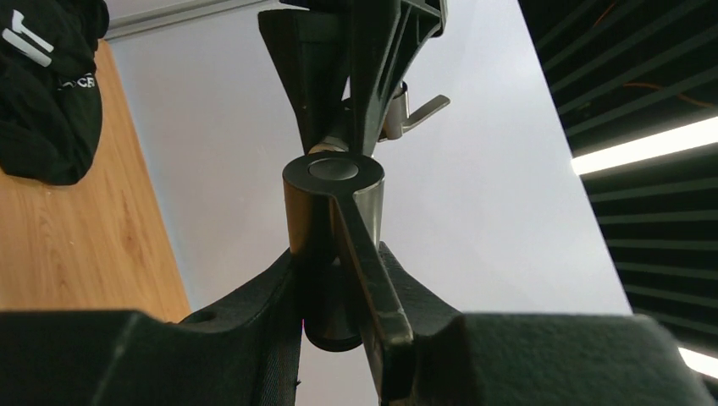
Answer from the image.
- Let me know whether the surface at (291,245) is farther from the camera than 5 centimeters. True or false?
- True.
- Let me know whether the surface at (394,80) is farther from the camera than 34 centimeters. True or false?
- False.
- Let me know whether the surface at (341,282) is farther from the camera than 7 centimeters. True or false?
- True.
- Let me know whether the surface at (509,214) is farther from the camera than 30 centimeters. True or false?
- True.
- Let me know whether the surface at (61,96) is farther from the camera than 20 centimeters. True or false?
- True.
